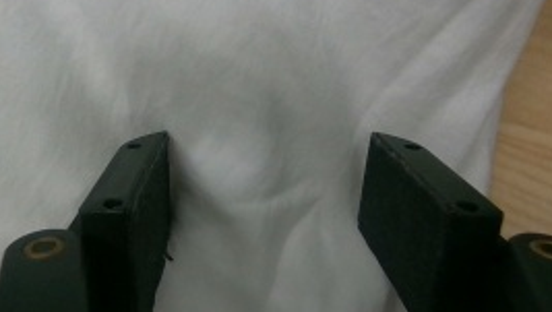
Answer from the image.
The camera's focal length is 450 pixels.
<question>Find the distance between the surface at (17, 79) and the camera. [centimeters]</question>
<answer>Maybe 12 centimeters.</answer>
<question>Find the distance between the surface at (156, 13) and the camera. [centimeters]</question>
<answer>Maybe 13 centimeters.</answer>
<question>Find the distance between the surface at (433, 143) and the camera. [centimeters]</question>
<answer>Maybe 11 centimeters.</answer>
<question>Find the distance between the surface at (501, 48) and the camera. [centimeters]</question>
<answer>Maybe 12 centimeters.</answer>
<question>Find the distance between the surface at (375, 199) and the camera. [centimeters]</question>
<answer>Maybe 10 centimeters.</answer>
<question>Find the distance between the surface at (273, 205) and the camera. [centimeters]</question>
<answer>Maybe 10 centimeters.</answer>
